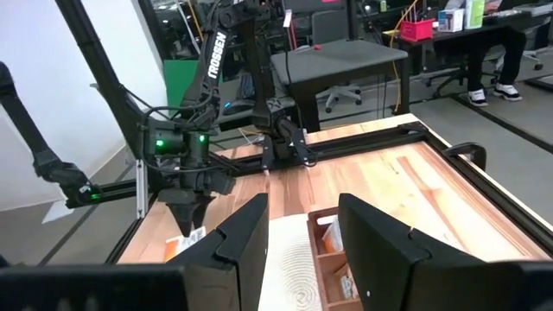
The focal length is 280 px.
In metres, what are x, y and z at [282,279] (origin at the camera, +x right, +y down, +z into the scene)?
(0.002, 0.197, 0.447)

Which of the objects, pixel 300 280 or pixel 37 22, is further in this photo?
pixel 37 22

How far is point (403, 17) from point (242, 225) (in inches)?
111.58

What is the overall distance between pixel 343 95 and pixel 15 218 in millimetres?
3634

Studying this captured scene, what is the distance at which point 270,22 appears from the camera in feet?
1.934

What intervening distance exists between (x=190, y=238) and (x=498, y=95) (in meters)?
3.556

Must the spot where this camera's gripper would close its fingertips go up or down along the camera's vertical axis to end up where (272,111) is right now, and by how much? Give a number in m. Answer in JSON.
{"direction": "up", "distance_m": 0.124}

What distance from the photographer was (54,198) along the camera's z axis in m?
2.601

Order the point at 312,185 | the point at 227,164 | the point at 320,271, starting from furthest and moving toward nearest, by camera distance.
the point at 227,164 → the point at 312,185 → the point at 320,271

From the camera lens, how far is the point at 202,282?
38 millimetres

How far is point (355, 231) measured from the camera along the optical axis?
0.281 ft

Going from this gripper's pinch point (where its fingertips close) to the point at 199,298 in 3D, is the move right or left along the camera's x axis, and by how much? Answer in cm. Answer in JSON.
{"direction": "left", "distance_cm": 2.2}

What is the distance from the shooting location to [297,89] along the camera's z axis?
1022mm

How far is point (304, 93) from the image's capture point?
1.033 metres

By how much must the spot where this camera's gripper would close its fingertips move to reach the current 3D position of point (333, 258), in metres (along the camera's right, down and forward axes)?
(0.065, 0.131, 0.300)

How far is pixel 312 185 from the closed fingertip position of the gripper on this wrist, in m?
0.560

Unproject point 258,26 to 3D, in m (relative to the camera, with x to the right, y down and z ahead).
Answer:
(-0.048, -0.273, 0.582)

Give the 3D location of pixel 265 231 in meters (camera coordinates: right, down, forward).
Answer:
(-0.005, 0.024, 0.092)

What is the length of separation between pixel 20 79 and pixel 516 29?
13.607 ft

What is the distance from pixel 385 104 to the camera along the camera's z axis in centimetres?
317.3

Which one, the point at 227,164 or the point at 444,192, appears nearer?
the point at 444,192

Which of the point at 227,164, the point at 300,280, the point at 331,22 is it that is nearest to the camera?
the point at 300,280

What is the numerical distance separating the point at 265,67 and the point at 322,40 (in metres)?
3.161

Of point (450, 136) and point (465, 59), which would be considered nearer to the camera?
point (450, 136)

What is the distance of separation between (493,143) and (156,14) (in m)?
3.909

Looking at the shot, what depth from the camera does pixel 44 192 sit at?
2555mm

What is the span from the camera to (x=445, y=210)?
1.658 feet
